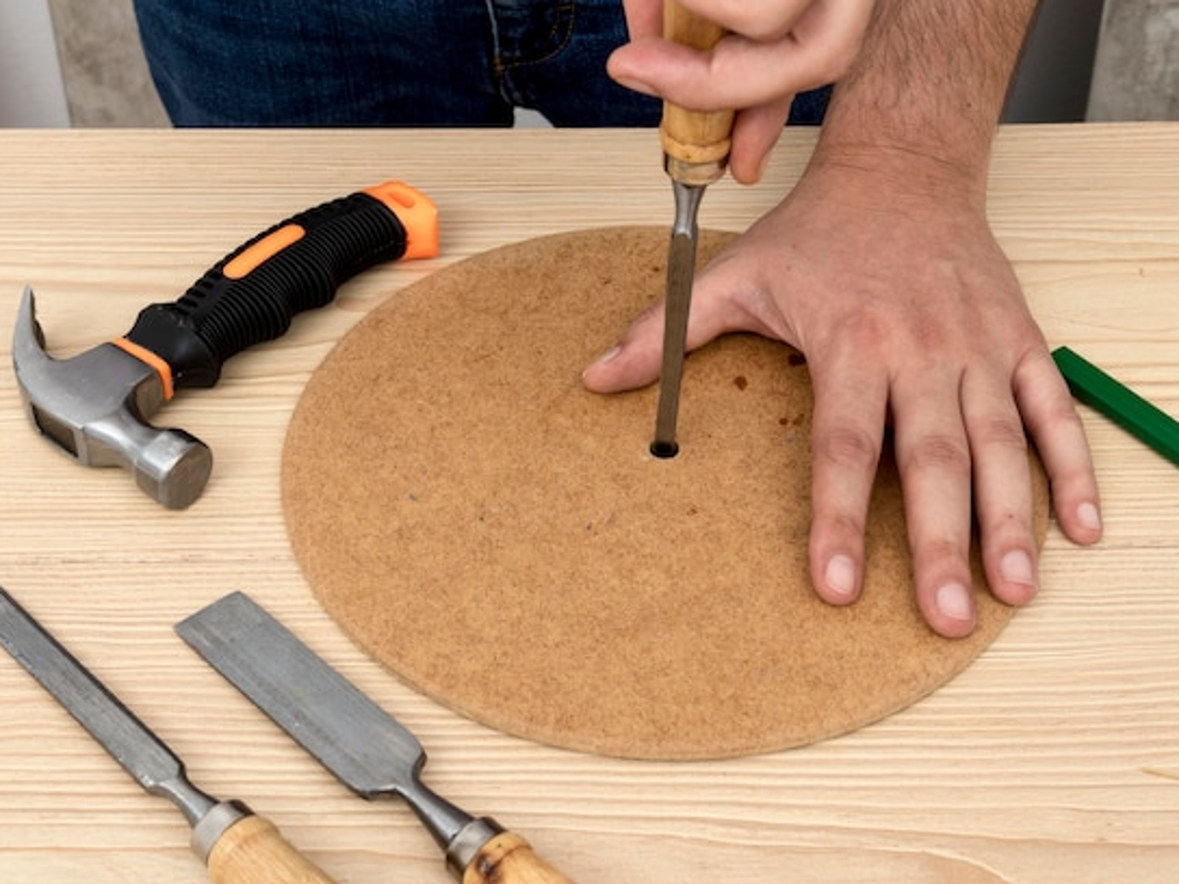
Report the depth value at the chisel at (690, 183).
around 689mm
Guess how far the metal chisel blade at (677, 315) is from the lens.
around 736mm
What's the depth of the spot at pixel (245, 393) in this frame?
around 794mm
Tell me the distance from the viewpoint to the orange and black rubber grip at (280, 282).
around 803mm
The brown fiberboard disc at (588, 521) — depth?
around 737mm
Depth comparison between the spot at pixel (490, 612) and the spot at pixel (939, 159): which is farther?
the spot at pixel (939, 159)
